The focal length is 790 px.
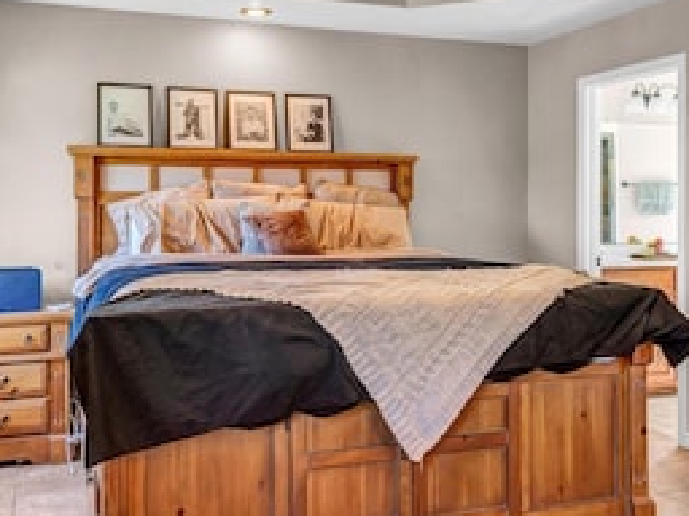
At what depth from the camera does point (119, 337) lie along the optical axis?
7.43ft

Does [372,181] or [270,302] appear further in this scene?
[372,181]

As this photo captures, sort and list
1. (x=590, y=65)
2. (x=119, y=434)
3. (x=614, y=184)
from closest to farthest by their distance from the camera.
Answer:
(x=119, y=434)
(x=590, y=65)
(x=614, y=184)

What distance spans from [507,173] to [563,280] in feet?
8.43

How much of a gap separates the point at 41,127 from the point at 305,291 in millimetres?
2437

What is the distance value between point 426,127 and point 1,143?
105 inches

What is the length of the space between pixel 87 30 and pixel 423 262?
237 centimetres

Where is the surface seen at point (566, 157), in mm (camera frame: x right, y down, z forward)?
(1459, -681, 5150)

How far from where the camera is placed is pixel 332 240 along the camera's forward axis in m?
4.49

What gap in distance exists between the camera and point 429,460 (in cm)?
272

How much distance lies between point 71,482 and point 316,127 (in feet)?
8.18

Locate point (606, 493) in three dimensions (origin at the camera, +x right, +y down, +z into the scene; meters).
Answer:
(0.97, 0.86, 3.01)

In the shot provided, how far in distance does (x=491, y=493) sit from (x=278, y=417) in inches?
34.6

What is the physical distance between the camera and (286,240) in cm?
414

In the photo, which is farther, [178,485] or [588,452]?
[588,452]

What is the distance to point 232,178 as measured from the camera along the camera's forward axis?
15.5ft

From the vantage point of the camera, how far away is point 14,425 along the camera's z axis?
381cm

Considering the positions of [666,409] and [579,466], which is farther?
[666,409]

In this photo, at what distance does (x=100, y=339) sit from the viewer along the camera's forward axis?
2.25 metres

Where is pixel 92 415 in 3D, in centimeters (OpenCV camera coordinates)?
(-70, 43, 221)

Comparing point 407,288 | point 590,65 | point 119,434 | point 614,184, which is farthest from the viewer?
point 614,184

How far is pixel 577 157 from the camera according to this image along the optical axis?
5042mm

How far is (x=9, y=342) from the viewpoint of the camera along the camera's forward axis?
3789mm
